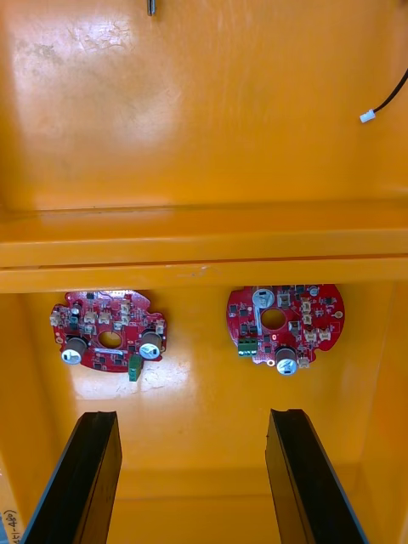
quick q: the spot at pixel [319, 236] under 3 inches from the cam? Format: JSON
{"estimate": false}
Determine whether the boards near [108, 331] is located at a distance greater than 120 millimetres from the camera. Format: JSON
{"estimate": true}
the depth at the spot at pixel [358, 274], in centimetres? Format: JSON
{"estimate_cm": 19.3}
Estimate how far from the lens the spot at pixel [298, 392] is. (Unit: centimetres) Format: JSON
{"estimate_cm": 30.1}
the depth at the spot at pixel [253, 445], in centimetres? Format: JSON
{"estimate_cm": 32.5}
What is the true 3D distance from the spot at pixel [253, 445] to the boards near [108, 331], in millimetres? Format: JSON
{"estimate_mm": 184}
